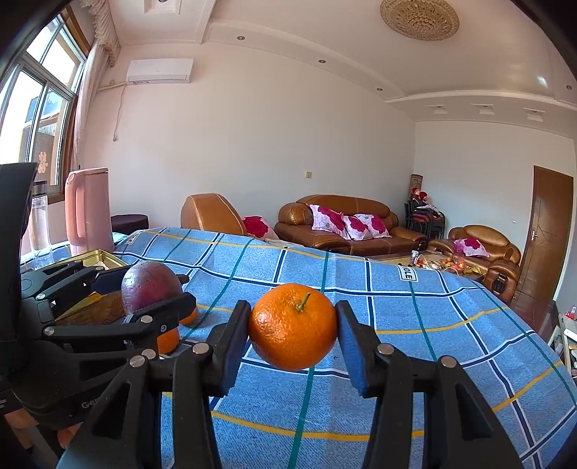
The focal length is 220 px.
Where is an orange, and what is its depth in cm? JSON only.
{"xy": [293, 326], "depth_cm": 9.5}
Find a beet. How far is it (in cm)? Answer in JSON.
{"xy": [151, 286], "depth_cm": 12.3}
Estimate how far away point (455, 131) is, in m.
2.871
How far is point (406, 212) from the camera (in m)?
3.617
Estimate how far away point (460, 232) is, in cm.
280.8
